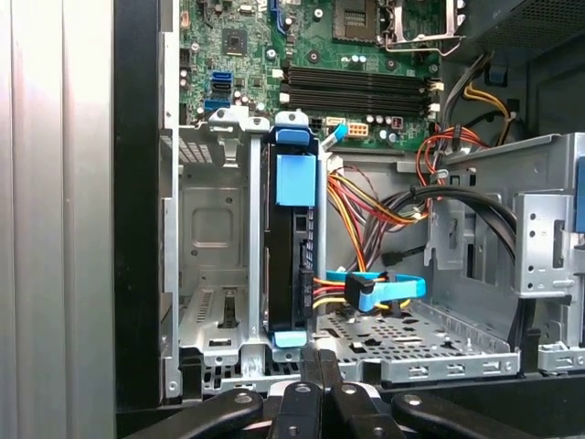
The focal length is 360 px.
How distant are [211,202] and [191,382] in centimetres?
18.9

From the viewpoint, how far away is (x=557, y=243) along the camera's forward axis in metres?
0.211

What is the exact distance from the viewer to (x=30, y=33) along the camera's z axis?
306 millimetres

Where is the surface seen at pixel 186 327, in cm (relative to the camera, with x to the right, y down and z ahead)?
(-6.1, 6.0, 21.4)

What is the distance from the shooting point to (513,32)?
0.303 m

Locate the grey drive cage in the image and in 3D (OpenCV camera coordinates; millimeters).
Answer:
(215, 229), at (-70, 2, 334)

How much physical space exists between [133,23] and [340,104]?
0.206m

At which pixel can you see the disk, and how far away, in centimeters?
[290, 247], 19.3 centimeters

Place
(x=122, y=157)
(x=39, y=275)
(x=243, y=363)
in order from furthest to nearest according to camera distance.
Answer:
1. (x=39, y=275)
2. (x=243, y=363)
3. (x=122, y=157)

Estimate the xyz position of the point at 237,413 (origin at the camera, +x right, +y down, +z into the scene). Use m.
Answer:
(-0.014, 0.051, 0.097)

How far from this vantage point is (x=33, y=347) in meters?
0.318

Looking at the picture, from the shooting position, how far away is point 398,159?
0.356m

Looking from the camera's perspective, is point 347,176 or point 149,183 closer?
point 149,183

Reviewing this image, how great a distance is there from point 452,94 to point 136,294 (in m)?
0.332

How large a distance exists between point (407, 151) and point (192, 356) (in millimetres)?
280

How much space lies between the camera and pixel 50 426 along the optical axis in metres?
0.323

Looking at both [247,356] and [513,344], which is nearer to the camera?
[247,356]

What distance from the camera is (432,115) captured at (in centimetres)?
34.8

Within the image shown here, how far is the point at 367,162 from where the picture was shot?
351 millimetres
